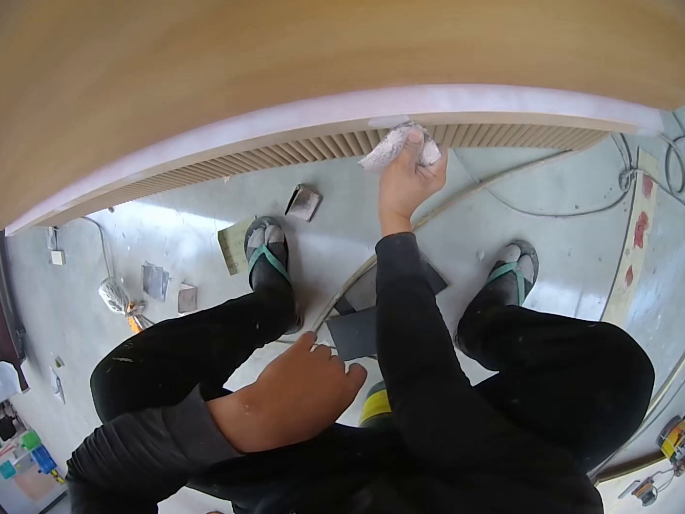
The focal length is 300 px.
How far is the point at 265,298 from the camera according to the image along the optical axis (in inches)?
24.01

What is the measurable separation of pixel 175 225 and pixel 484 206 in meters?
0.76

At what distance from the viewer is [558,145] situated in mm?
495

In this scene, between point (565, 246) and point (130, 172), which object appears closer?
point (130, 172)

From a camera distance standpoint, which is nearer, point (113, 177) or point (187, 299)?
point (113, 177)

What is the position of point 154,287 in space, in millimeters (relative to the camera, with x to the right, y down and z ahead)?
(-559, 92, 769)

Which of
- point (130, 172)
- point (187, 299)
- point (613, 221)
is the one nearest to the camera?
point (130, 172)

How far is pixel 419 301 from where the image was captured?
373 mm

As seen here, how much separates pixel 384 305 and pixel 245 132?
11.39 inches

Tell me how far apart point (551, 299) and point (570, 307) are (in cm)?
6.9

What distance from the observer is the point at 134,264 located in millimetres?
769

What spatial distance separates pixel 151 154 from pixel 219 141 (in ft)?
0.43

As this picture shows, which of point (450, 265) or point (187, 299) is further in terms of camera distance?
point (187, 299)

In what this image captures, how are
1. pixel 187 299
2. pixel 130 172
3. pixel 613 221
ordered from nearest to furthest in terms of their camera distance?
pixel 130 172
pixel 613 221
pixel 187 299

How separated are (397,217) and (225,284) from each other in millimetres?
502

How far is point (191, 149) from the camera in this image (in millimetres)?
373

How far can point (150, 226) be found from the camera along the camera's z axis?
2.415 ft

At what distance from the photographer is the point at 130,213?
74.3cm

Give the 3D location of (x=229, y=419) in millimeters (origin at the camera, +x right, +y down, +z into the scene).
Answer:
(-93, 134, 210)

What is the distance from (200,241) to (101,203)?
447 millimetres

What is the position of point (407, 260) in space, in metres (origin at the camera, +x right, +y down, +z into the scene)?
(0.084, 0.005, 0.386)

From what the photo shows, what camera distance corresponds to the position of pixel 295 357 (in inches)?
10.90

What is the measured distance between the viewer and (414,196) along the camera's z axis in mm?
383
